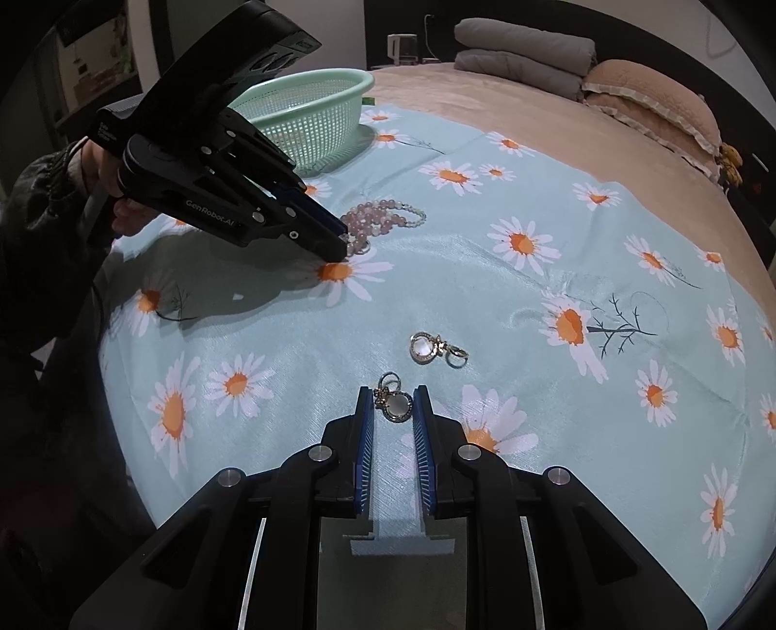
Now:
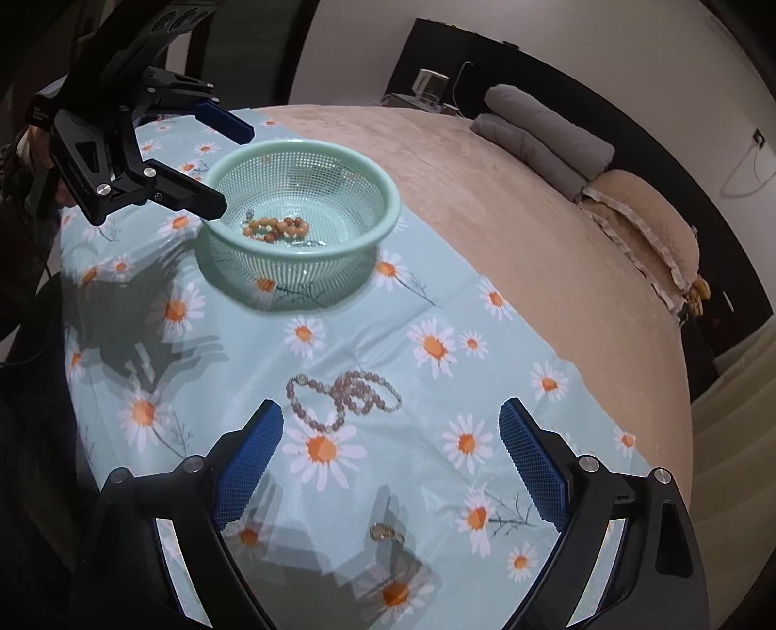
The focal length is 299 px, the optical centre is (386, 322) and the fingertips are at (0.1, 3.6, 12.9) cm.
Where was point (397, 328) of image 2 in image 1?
[408, 169]
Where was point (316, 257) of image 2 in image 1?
[302, 111]
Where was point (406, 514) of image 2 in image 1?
[462, 323]
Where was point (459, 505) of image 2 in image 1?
[538, 310]
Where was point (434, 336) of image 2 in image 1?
[450, 170]
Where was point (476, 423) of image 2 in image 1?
[525, 225]
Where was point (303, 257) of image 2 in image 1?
[289, 113]
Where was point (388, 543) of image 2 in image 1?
[442, 365]
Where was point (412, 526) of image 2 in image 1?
[476, 338]
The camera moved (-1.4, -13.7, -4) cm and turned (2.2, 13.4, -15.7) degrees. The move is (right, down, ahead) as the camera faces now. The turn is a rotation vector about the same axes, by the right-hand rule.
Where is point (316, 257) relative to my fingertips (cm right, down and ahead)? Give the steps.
Same point in image 1: (302, 111)
Lens distortion: too large to triangulate
Depth ~ 22.5 cm
Right of the camera ~ -5.5 cm
Down from the camera ~ -5.1 cm
From the fingertips = (right, down, depth) - fingertips = (-5.5, -5.1, 22.5) - (0.1, 3.6, 12.9) = (-5.6, -8.7, 9.6) cm
Would the fingertips close on that exact spot? no
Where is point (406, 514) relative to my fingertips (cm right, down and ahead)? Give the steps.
Same point in image 1: (462, 323)
Lens distortion: too large to triangulate
Depth ~ 19.8 cm
Right of the camera ~ 1.6 cm
Down from the camera ~ 15.0 cm
From the fingertips = (right, down, depth) - fingertips = (1.6, 15.0, 19.8) - (0.1, 3.6, 12.9) = (1.5, 11.4, 6.9) cm
Would the fingertips close on that exact spot? no
